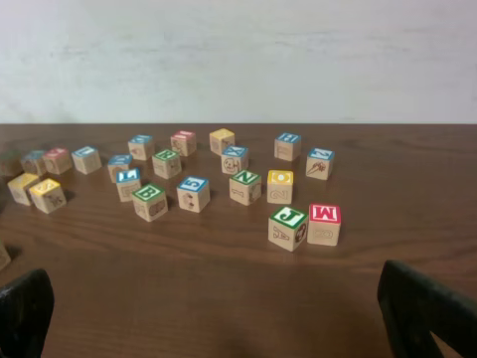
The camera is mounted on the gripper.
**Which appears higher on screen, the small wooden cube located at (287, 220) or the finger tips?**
the small wooden cube located at (287, 220)

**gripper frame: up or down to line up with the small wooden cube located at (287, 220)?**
down

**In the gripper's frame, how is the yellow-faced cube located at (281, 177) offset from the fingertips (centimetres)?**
8.7 centimetres to the right, 9.1 centimetres down, 28.5 centimetres forward

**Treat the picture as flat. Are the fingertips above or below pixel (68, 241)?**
below

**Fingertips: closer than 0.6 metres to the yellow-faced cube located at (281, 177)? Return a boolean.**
true

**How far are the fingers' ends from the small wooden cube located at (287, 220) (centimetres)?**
about 24.3 centimetres

